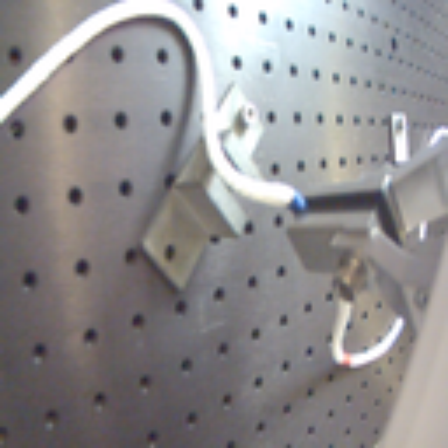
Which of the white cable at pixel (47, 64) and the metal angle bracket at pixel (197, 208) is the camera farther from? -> metal angle bracket
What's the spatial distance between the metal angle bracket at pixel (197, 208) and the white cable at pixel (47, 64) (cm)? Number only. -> 8.6
